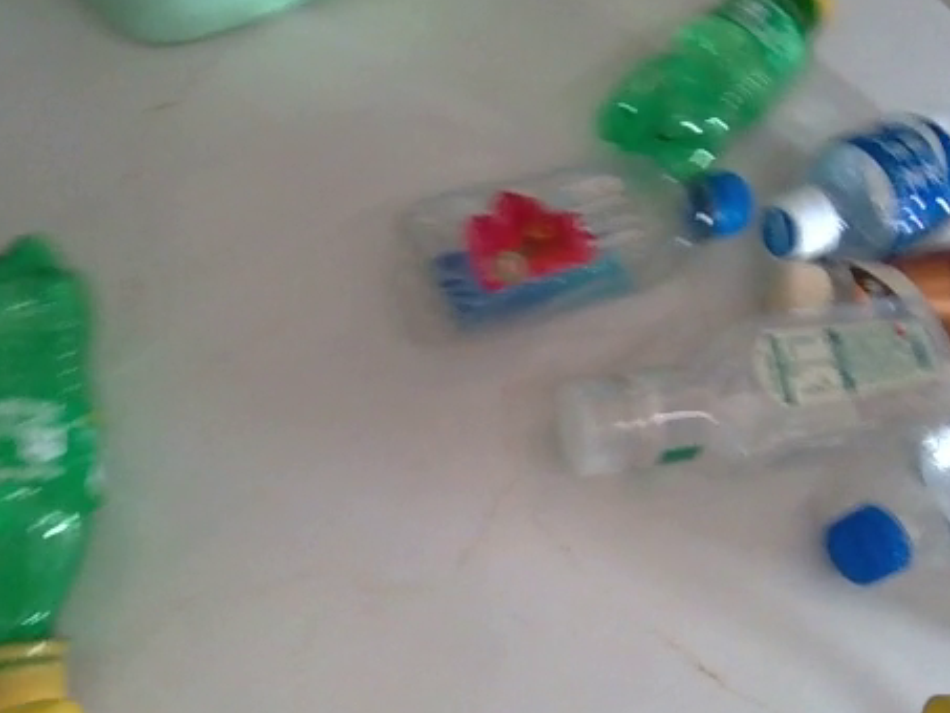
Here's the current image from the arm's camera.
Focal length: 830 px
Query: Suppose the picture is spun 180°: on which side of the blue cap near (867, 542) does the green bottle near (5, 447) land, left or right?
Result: right
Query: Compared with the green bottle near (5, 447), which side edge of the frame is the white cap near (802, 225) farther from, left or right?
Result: left
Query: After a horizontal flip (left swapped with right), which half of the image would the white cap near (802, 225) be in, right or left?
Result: left
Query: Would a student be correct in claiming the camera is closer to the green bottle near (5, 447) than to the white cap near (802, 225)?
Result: yes
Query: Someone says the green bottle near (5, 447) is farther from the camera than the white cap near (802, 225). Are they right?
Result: no
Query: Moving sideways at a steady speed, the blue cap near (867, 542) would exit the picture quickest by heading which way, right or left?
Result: right
